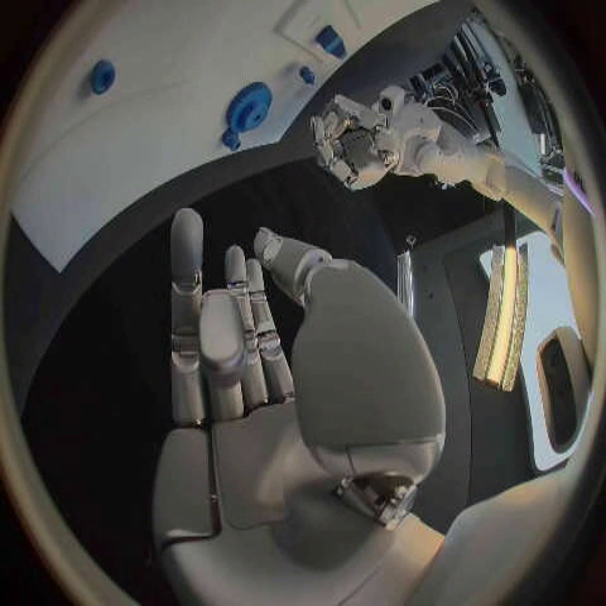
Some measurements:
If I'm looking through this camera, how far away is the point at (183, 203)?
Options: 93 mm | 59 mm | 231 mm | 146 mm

231 mm

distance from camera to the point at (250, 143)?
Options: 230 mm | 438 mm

230 mm

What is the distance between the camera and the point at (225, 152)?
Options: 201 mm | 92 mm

201 mm

